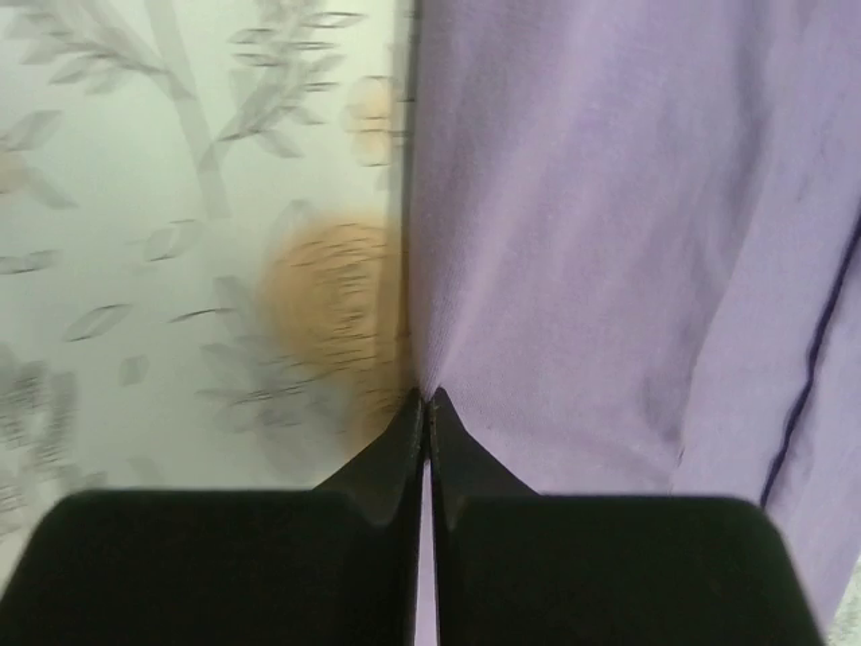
1. For the purple cloth at (638,194) to come early in a sideways sweep across the picture, which side should the sweep start on, right or left?
right
2. Which way must the camera pan, left or right, for the purple cloth at (638,194) to leave the frame without ever passing the middle?
left
